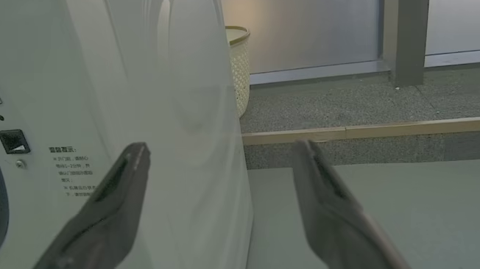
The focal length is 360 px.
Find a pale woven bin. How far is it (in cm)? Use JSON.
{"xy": [240, 44], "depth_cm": 85.9}
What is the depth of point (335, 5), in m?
1.12
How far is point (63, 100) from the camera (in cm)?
25.9
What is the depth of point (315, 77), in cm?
119.2
